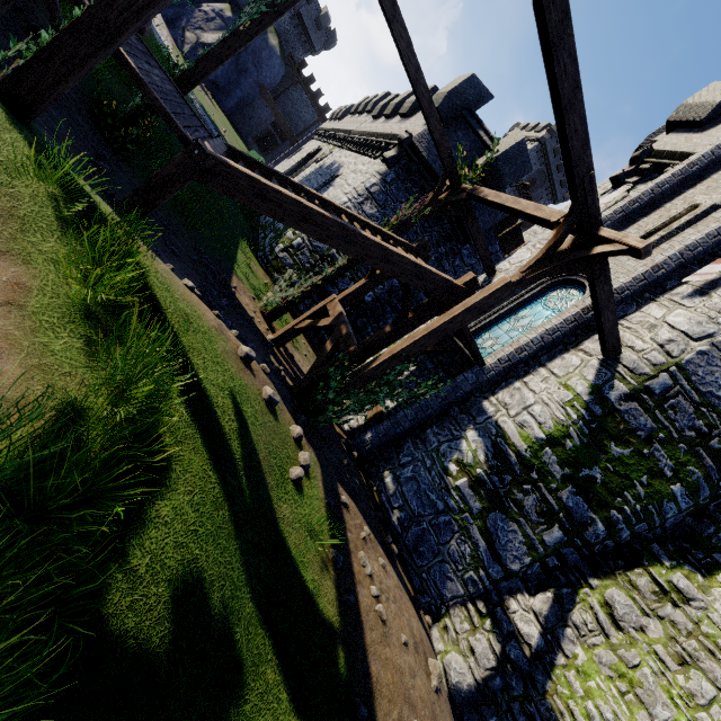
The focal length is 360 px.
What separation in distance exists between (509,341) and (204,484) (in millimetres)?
9770

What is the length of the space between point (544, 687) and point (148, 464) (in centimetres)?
893

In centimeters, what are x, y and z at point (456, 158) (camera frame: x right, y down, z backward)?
(393, -826, -1472)

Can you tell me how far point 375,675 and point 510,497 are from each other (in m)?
5.08

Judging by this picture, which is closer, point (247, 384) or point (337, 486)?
point (247, 384)

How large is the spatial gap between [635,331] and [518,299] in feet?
11.6

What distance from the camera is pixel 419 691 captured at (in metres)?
5.50

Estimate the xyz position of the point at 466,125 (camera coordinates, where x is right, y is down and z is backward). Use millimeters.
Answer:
(4354, -9605, -14742)

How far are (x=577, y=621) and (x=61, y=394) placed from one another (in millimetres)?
10139

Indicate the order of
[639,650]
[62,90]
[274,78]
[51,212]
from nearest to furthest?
[51,212] < [62,90] < [639,650] < [274,78]

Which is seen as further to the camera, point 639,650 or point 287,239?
point 287,239

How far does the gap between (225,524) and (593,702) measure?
8234 mm

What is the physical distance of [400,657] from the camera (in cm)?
557

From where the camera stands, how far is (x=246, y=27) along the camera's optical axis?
27.6 ft

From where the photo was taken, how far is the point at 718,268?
28.1 feet

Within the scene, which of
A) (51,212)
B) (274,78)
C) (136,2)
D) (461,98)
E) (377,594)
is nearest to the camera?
(51,212)

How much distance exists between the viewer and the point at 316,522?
213 inches

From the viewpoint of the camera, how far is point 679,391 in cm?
804

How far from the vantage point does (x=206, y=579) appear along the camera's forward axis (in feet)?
10.6

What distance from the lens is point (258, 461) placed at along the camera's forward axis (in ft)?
15.6

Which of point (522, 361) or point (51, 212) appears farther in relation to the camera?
point (522, 361)

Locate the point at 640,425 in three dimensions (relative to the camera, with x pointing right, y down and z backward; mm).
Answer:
(6322, 1463, -8141)

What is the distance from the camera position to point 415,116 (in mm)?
17328
